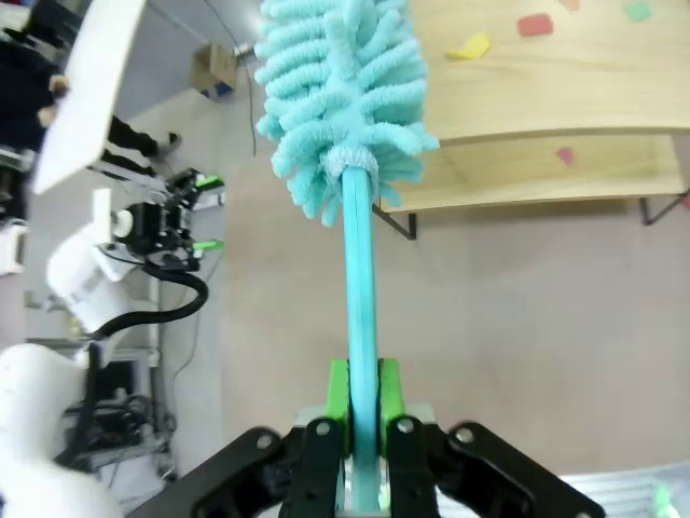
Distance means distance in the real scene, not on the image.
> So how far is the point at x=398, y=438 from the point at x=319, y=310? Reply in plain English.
About 23.9 inches apart.
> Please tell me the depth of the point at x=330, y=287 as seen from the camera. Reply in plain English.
I'd say 27.4 inches.
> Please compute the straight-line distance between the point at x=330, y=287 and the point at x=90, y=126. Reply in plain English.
My estimate is 39.1 inches.
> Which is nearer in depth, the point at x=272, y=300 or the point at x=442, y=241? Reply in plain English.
That would be the point at x=442, y=241.
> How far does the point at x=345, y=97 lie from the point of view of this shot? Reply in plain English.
Approximately 5.3 inches.
